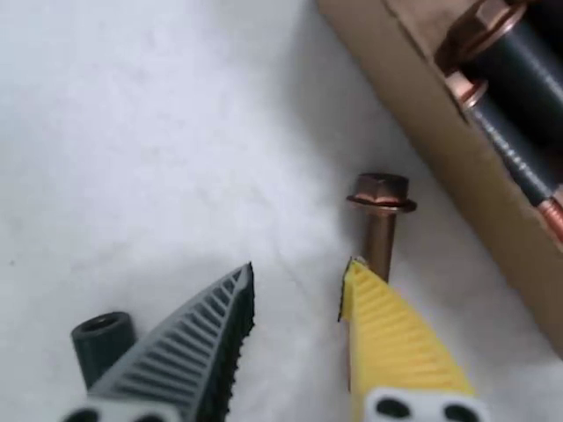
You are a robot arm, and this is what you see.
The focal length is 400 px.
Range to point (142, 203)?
Estimated at 14 cm.
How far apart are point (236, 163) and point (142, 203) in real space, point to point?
Around 4 cm, point to point.
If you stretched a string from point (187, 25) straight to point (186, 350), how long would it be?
Best guess: 10 cm.
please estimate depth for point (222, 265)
About 14 cm from the camera.
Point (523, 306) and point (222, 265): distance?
Roughly 10 cm.
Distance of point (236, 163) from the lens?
Estimated at 13 cm.
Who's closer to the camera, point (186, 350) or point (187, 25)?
Point (186, 350) is in front.
